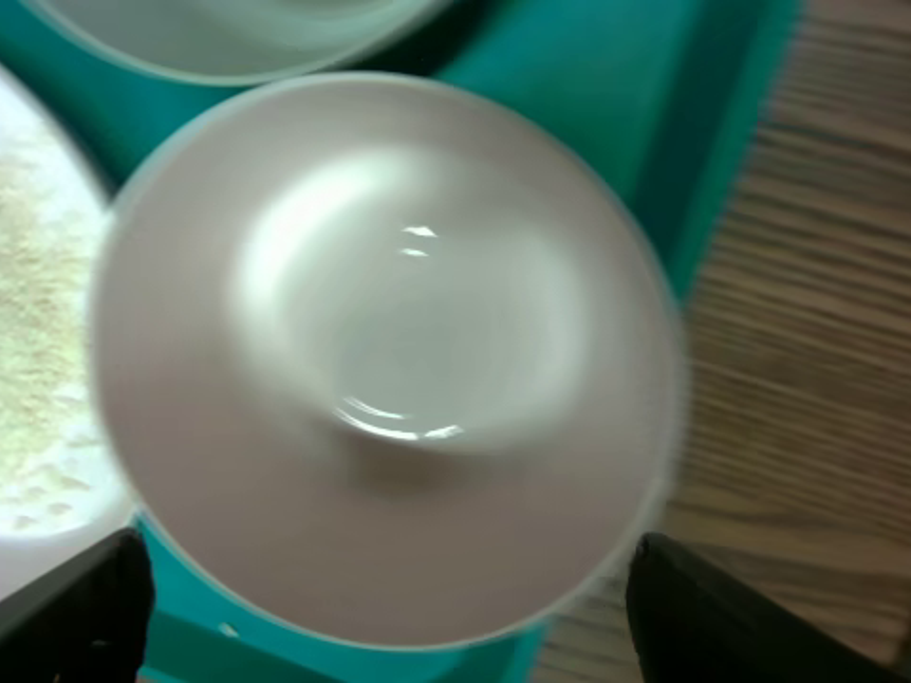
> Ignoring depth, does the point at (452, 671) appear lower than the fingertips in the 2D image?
Yes.
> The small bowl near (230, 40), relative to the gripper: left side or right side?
The answer is left.
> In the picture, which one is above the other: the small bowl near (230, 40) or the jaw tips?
The small bowl near (230, 40) appears above the jaw tips in the picture.
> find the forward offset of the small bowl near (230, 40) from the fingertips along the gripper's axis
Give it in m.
Looks like 0.075 m.
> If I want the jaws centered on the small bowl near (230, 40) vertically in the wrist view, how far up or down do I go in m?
Around 0.075 m up, I think.
